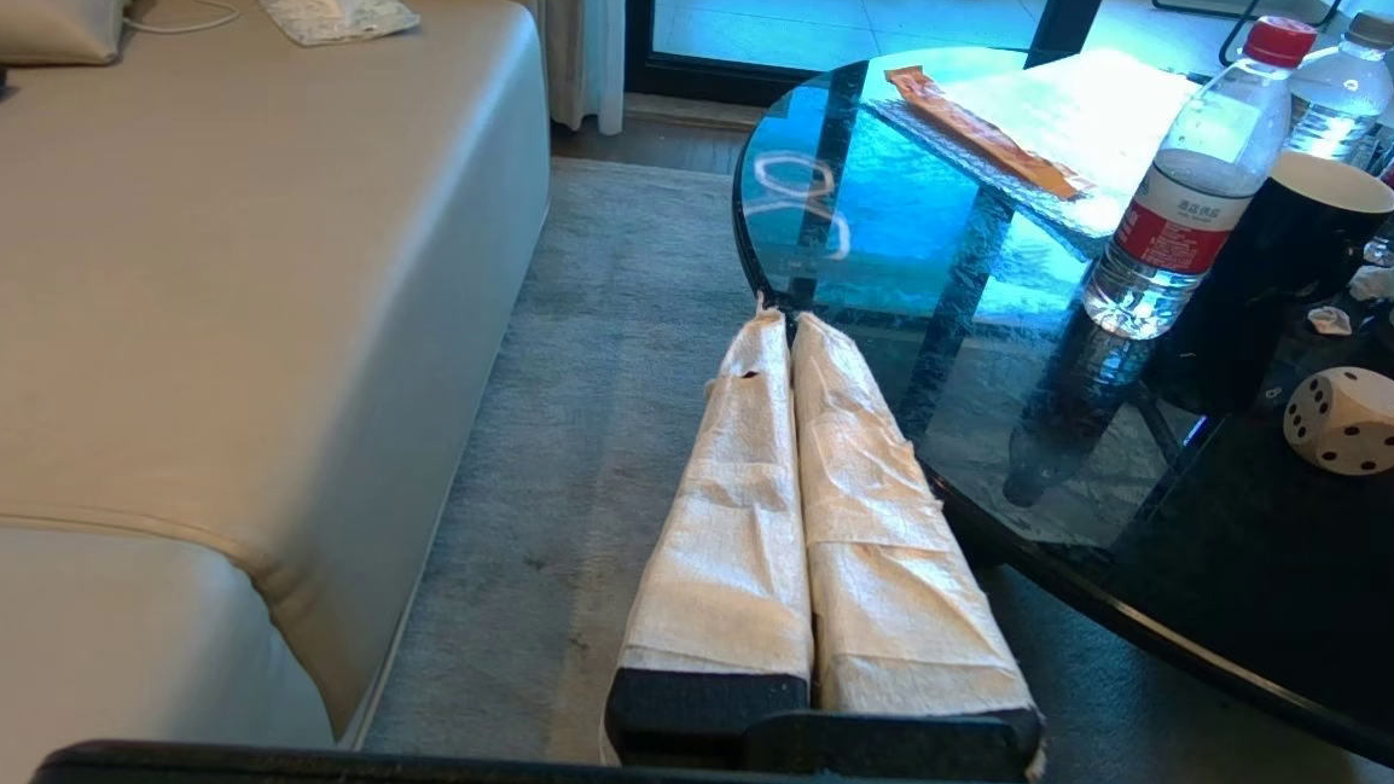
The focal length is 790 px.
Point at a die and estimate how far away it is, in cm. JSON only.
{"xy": [1354, 419], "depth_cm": 45.8}
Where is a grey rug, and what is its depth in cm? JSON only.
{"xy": [634, 305], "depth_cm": 125.2}
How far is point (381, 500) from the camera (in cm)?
53.8
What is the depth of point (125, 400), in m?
0.444
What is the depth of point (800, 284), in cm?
58.3
